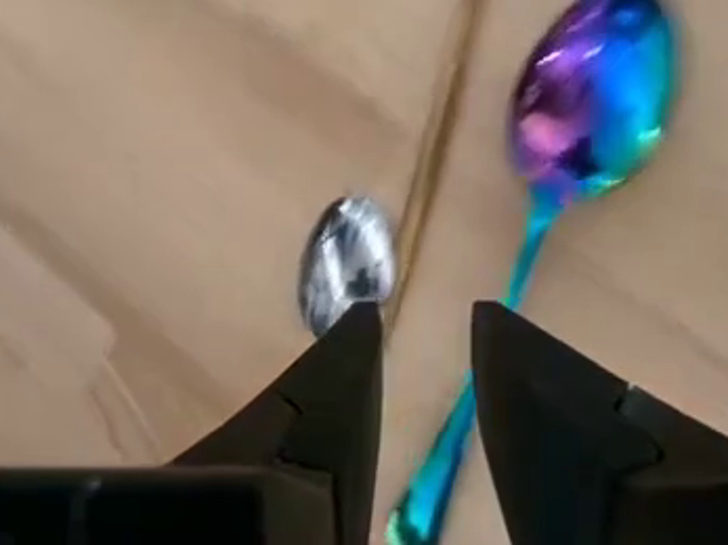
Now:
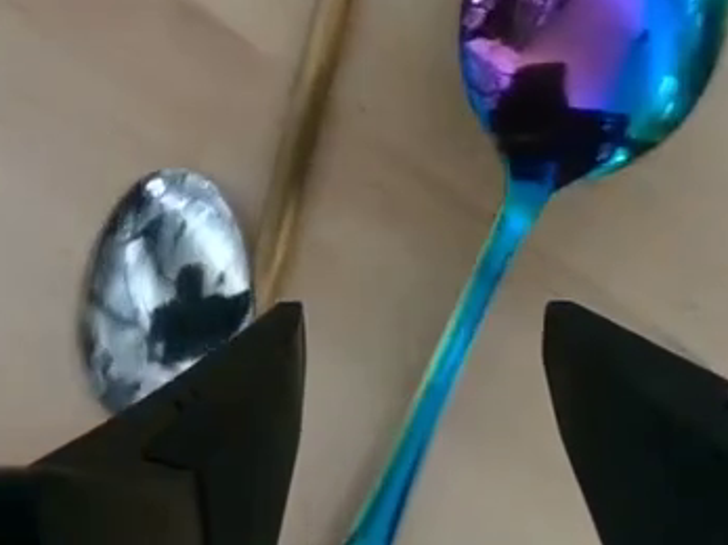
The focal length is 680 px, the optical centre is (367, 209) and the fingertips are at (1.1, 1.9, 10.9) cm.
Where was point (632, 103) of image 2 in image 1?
[614, 154]
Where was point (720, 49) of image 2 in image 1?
[677, 121]
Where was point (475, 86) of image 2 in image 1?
[515, 146]
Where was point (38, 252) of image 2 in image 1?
[279, 242]
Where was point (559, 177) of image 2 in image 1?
[567, 199]
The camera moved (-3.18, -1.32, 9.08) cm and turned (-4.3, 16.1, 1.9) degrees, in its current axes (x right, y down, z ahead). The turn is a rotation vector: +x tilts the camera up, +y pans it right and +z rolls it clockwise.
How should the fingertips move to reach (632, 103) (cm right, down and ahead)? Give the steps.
Same point in image 1: (614, 154)
Lens distortion: small
Without the rotation = (614, 154) rotated by (4.3, -16.1, -1.9) degrees = (411, 102)
Shift in x = 411 - 632 = -221 px
Pixels from centre = 411 - 367 = 44 px
Depth = (focal length * move right - pixels from centre * move ahead) / shift = (680 * (-3.18) - 44 * 9.08) / (-221) = (-2162.4 - 399.52) / (-221) = -2561.92 / (-221) = 11.6 cm
Right of the camera = (x - centre x) * depth / focal length = (632 - 367) * 11.6 / 680 = 4.5 cm
Down from the camera = (y - centre y) * depth / focal length = (103 - 209) * 11.6 / 680 = -1.8 cm
From the fingertips = (right, down, depth) - fingertips = (4.5, -1.8, 11.6) - (1.1, 1.9, 10.9) = (3.4, -3.7, 0.7) cm
Would closing now pinch that exact spot? no
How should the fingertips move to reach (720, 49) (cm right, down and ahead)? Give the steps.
Same point in image 1: (677, 121)
Lens distortion: small
Without the rotation = (677, 121) rotated by (4.3, -16.1, -1.9) degrees = (466, 71)
Shift in x = 466 - 720 = -254 px
Pixels from centre = 466 - 367 = 99 px
Depth = (focal length * move right - pixels from centre * move ahead) / shift = (680 * (-3.18) - 99 * 9.08) / (-254) = (-2162.4 - 898.92) / (-254) = -3061.32 / (-254) = 12.1 cm
Right of the camera = (x - centre x) * depth / focal length = (720 - 367) * 12.1 / 680 = 6.3 cm
Down from the camera = (y - centre y) * depth / focal length = (49 - 209) * 12.1 / 680 = -2.8 cm
From the fingertips = (right, down, depth) - fingertips = (6.3, -2.8, 12.1) - (1.1, 1.9, 10.9) = (5.2, -4.7, 1.2) cm
Would closing now pinch that exact spot? no
